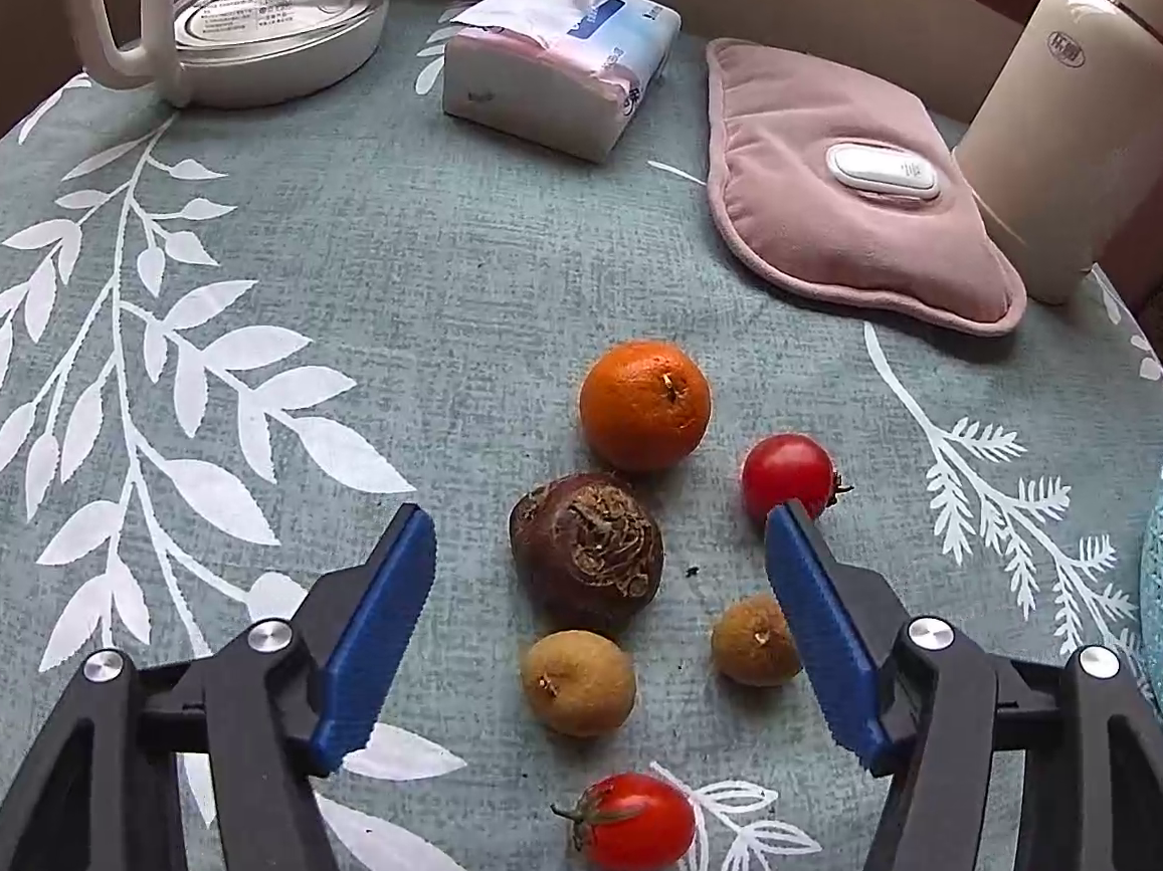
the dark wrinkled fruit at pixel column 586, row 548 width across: 4.2 cm.
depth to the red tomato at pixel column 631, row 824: 10.6 cm.
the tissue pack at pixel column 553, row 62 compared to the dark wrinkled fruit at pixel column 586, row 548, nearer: The dark wrinkled fruit.
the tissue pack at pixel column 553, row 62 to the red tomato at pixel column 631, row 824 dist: 28.2 cm.
